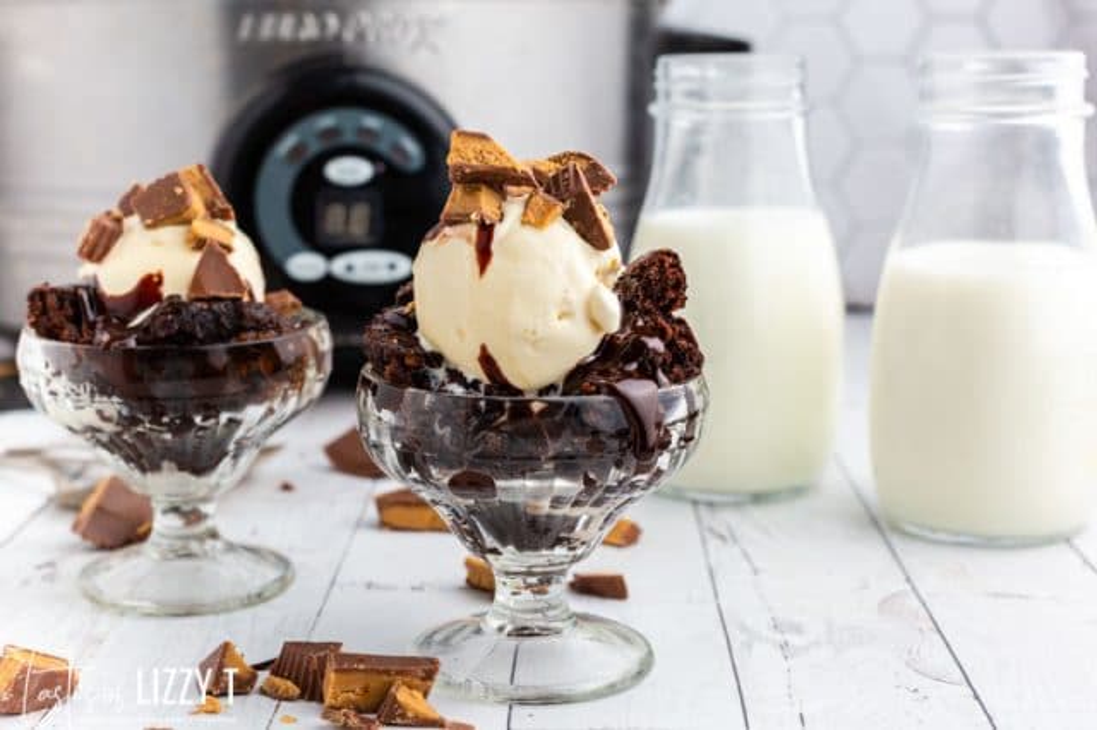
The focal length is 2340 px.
Exceeds 4 centimeters in width: the vanilla ice cream scoop located at <515, 297>? True or false?
Answer: True.
Measure the width of the glass milk bottle located at <748, 268> from the image. (in cm) Round it.
Answer: Around 7 centimeters.
Could you tell me how long the peanut butter cup piece located at <374, 679> is in the real world (cm)? Round it.
Answer: Around 3 centimeters.
the footed glass dessert cup located at <533, 520> how wide
(in cm) Round it.
Answer: Around 8 centimeters.
Guess how far the glass milk bottle located at <748, 268> is from the lens. (in cm) Round it.
Answer: Around 79 centimeters.
Find the distance between the peanut butter cup piece located at <374, 679> and the camera. (in cm) Round it.
Answer: Around 60 centimeters.
how big is the glass milk bottle located at <748, 268> lengthwise
(in cm) Round it.
Answer: Around 15 centimeters.
